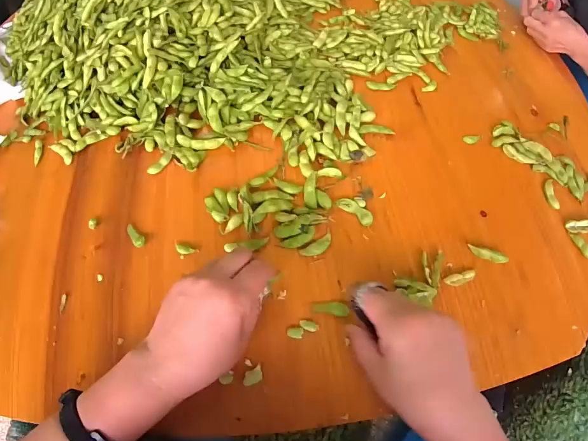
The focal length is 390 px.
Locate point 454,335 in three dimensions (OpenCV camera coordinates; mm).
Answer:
(116, 85, 260)

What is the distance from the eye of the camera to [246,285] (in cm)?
29.2

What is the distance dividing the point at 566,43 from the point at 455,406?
2.114 feet

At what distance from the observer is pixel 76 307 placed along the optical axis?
36.6 cm

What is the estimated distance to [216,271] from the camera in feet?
0.985

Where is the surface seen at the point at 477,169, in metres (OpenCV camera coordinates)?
(0.226, -0.061, 0.443)

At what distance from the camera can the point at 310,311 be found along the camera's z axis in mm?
366

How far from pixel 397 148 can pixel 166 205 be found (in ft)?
0.919

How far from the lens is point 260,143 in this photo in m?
0.462

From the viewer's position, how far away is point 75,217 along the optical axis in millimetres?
418

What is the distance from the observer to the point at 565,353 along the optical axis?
0.329 m

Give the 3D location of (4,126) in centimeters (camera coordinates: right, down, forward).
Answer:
(-47.9, -14.2, 50.0)

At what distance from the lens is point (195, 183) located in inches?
17.14

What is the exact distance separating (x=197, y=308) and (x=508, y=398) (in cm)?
97.1

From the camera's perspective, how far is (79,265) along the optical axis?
389mm
